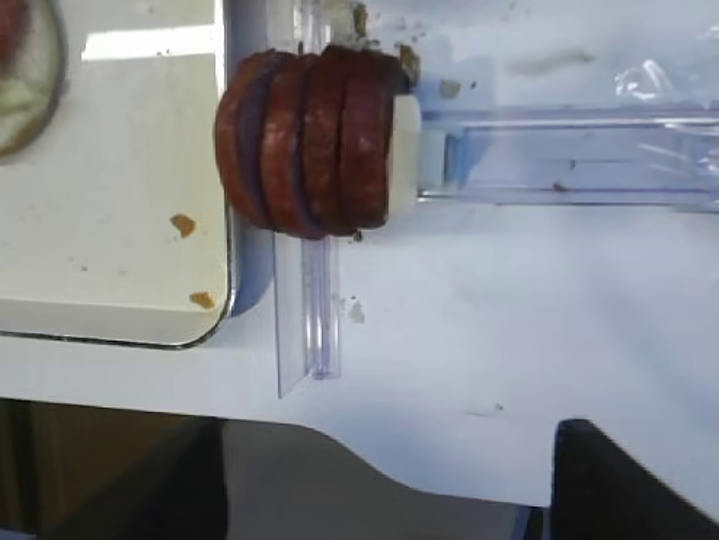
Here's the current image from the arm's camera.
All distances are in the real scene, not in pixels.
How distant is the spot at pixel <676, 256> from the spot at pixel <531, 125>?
around 2.8 inches
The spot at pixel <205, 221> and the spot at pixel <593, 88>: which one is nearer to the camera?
the spot at pixel <593, 88>
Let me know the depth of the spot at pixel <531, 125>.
around 10.3 inches
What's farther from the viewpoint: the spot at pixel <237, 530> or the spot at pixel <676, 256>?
the spot at pixel <237, 530>
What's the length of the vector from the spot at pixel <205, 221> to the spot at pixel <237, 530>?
around 15.5 inches
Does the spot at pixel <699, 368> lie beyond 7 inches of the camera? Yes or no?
yes
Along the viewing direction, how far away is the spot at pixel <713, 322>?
around 10.0 inches
